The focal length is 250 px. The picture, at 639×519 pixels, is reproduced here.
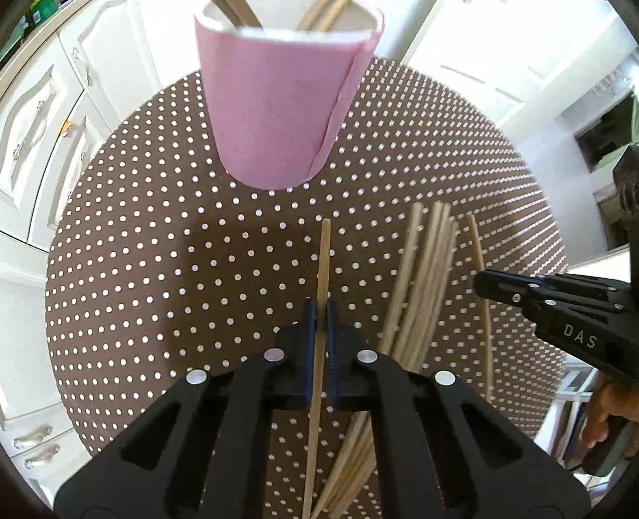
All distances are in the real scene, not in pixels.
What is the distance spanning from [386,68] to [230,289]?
264mm

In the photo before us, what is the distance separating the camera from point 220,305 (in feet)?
0.436

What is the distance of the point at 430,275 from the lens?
16.3 centimetres

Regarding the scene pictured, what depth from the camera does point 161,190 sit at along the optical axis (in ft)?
0.450

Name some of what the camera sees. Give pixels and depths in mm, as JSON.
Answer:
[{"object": "pink cup", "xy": [279, 104], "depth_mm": 83}, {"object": "round brown dotted table", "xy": [177, 258], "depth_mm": 132}]

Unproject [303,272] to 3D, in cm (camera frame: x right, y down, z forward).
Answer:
(-0.9, 0.7, 14.6)

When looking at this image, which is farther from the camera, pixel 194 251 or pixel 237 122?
pixel 194 251

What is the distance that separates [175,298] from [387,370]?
0.120m

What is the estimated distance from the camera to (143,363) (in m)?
0.115

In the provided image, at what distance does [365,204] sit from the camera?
165 millimetres

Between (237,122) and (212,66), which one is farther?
(237,122)

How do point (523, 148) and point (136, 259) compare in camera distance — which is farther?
point (523, 148)

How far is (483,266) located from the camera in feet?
0.573

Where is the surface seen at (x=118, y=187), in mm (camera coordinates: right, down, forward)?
(-144, -49, 130)

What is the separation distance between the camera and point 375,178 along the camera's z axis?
0.556 feet

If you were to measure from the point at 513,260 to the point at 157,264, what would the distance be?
0.289 meters

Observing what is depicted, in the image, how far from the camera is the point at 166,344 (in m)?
0.121

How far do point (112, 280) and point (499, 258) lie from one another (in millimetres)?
301
